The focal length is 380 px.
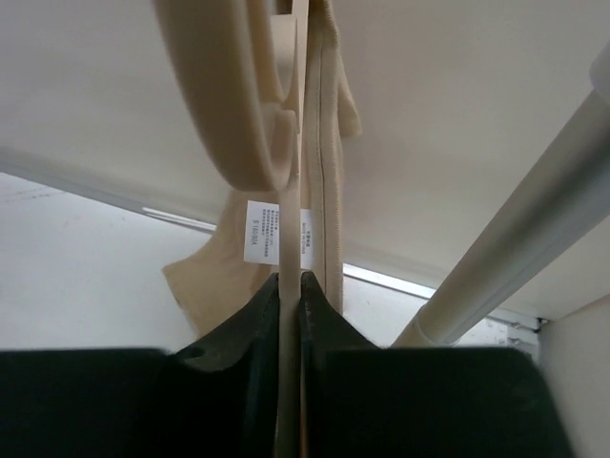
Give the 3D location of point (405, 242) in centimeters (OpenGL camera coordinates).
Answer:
(15.7, -1.8, -60.2)

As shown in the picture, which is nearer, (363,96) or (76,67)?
(363,96)

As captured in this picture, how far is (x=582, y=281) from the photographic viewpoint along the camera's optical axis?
1.799 ft

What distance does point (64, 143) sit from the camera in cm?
64.9

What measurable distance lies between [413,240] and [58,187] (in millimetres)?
666

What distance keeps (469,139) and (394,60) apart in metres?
0.12

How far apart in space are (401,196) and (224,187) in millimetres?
289

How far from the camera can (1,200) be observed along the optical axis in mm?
693

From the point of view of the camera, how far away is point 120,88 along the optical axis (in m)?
0.50

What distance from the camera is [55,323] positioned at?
0.58 meters

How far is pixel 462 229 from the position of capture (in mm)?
532

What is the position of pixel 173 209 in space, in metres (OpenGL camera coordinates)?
(-0.252, 0.042, -0.713)

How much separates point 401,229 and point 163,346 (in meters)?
0.41

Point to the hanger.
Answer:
[238,105]

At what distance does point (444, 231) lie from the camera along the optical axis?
0.55 metres

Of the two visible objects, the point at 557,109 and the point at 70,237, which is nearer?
the point at 557,109

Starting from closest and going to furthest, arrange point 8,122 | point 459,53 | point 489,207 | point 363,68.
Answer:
point 459,53 < point 363,68 < point 489,207 < point 8,122

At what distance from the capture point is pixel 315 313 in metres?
0.10
